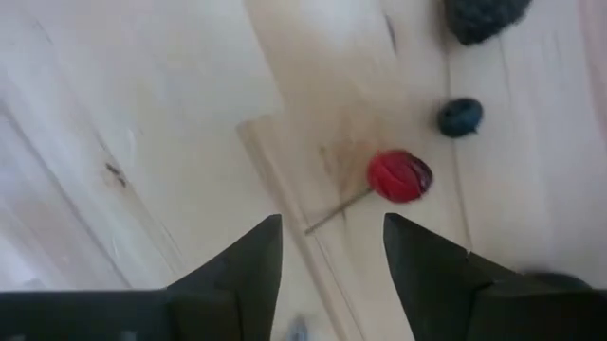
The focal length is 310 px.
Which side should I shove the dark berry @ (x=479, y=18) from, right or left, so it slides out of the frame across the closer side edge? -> left
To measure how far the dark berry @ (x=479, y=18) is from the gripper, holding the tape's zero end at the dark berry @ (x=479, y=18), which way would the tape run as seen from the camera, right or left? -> left
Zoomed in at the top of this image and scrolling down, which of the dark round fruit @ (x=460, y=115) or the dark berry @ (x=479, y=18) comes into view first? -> the dark berry
